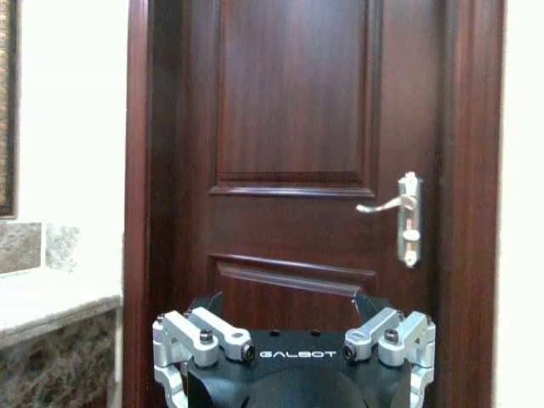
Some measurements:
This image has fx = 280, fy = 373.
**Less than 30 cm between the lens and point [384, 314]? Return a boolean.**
True

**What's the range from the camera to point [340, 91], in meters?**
About 0.648 m.

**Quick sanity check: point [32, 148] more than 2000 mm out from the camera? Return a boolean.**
False

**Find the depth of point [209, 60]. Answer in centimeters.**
About 79.6 cm.

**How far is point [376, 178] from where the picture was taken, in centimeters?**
About 61.5 cm.

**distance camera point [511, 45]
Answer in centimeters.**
About 44.8 cm.

